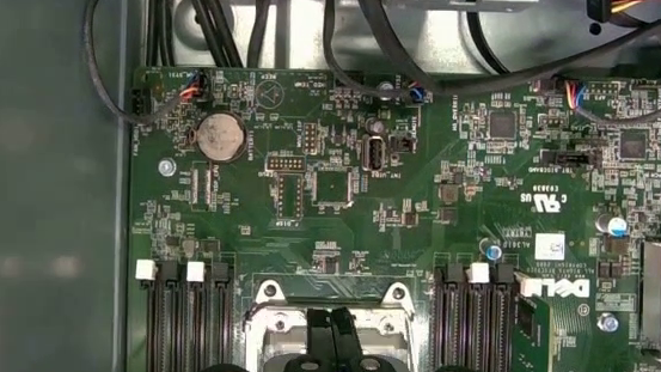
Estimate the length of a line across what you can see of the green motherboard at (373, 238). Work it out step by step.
Physical size ≈ 22.6 cm
Opposite edges: (129, 233), (643, 244)
Apparent size = sqrt((643 - 129)^2 + (244 - 233)^2) = 514 px
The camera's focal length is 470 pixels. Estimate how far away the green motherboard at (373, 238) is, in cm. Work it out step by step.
Depth = focal length * physical size / apparent size = 470 * 22.6 / 514 = 20.7 cm
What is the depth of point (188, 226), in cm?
20.6
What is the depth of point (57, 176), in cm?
15.1
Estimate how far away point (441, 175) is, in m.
0.21
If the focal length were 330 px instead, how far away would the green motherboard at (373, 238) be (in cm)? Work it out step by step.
Depth = focal length * physical size / apparent size = 330 * 22.6 / 514 = 14.5 cm
